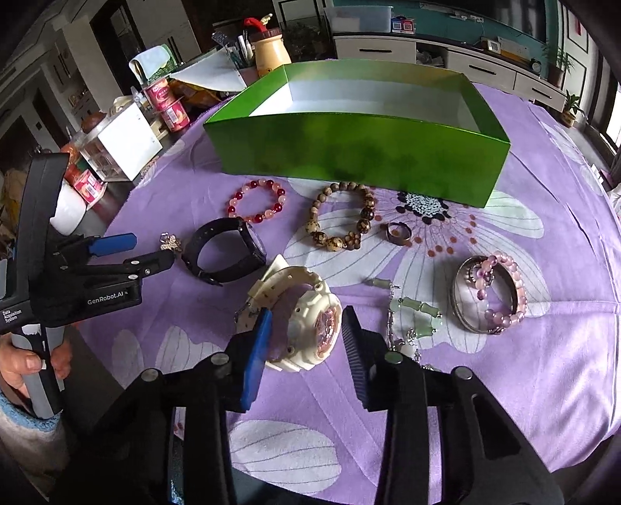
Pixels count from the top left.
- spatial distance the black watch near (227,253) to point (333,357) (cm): 12.3
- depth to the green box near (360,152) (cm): 17.9
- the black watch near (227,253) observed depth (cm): 19.9
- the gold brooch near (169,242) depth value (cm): 20.5
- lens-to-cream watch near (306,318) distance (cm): 11.6
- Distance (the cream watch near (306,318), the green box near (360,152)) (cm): 13.8
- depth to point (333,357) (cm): 13.9
